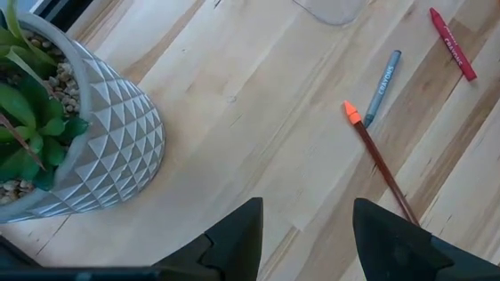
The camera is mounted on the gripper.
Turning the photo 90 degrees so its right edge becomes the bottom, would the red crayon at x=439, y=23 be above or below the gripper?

Below.

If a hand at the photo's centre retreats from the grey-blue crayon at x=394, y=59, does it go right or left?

Left.

